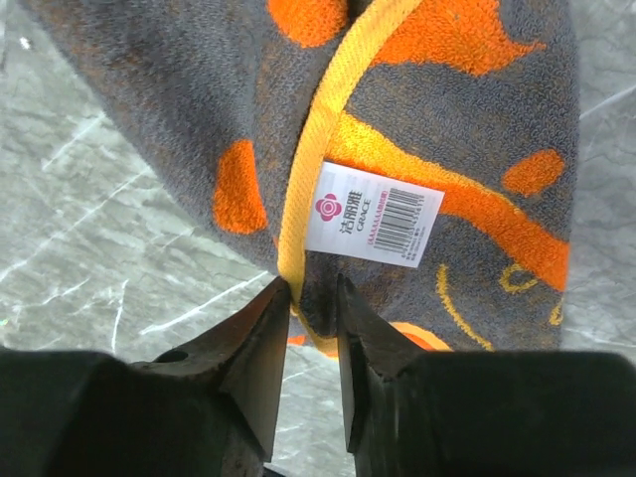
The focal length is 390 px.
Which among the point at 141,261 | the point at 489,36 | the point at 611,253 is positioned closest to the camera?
the point at 489,36

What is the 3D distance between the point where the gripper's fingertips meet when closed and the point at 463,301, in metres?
0.069

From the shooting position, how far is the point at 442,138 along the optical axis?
0.433 ft

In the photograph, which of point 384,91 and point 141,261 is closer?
point 384,91

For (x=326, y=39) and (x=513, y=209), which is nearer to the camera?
(x=326, y=39)

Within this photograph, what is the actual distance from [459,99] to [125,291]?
21.1 centimetres

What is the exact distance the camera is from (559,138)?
132mm

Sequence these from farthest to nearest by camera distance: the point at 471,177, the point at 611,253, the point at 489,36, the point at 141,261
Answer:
1. the point at 141,261
2. the point at 611,253
3. the point at 471,177
4. the point at 489,36

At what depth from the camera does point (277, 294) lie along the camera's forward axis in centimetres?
12.5

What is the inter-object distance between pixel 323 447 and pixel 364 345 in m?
0.262

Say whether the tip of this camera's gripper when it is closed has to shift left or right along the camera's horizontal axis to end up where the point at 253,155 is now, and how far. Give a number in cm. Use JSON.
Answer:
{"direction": "left", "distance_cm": 2.0}

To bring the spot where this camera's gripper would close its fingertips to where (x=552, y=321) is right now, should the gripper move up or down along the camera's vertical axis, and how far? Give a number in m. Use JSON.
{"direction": "down", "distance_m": 0.020}

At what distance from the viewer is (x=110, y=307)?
9.65 inches

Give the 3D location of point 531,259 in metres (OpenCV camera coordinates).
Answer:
(0.083, 0.009, 0.157)

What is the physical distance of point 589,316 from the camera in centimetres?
18.3

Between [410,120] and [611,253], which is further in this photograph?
[611,253]

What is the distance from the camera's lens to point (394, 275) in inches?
6.38

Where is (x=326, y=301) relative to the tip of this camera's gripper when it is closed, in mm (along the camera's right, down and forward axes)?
(6, 8, 11)

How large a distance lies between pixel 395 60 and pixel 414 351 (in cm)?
8.9

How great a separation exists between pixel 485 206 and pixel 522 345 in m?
0.080

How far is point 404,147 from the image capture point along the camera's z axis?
0.439 feet

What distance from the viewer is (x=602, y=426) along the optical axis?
3.0cm

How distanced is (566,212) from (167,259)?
19.0 centimetres

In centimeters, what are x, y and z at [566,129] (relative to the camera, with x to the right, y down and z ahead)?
(8.1, -3.6, 13.0)

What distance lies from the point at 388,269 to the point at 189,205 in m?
0.082

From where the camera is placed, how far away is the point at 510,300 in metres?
0.167

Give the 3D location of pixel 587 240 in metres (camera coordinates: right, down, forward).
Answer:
(0.109, 0.002, 0.161)
